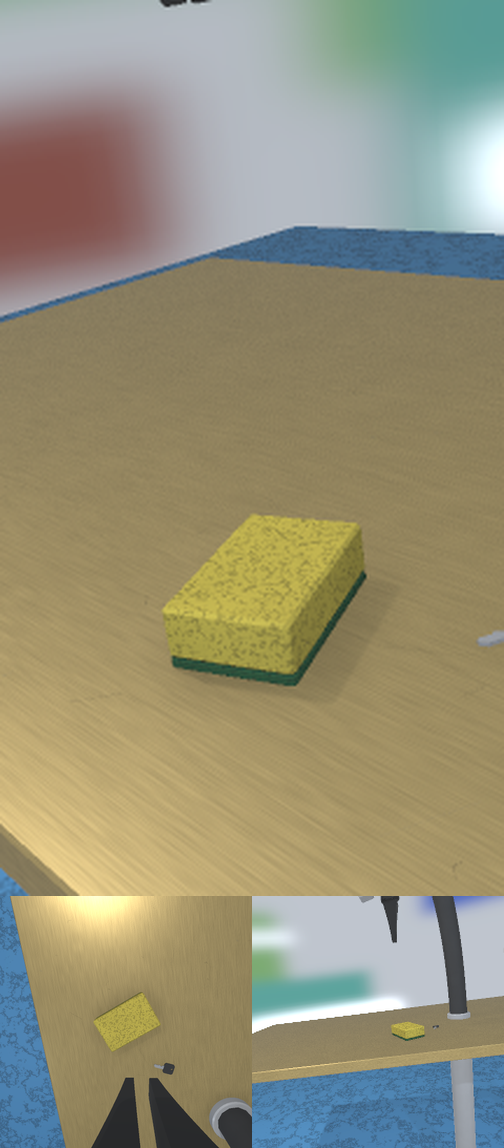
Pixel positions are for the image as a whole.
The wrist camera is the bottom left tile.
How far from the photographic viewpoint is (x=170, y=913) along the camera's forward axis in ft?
1.34

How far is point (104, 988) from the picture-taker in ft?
1.42

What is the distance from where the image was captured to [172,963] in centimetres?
42.4

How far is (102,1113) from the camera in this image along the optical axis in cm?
48.2

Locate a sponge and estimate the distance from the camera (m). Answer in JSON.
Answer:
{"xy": [126, 1022], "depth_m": 0.409}

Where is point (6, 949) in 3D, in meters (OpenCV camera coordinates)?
(-0.670, -0.409, 1.250)

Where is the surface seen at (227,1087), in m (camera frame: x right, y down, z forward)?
(0.212, 0.135, 0.470)

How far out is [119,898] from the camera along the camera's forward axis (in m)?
0.40

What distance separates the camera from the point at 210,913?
0.41 metres

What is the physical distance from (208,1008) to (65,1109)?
365mm

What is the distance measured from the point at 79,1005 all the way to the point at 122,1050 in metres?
0.12

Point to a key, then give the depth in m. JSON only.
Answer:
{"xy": [166, 1068], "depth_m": 0.459}

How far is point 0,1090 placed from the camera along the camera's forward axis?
1409 millimetres

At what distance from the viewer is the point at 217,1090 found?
471 millimetres
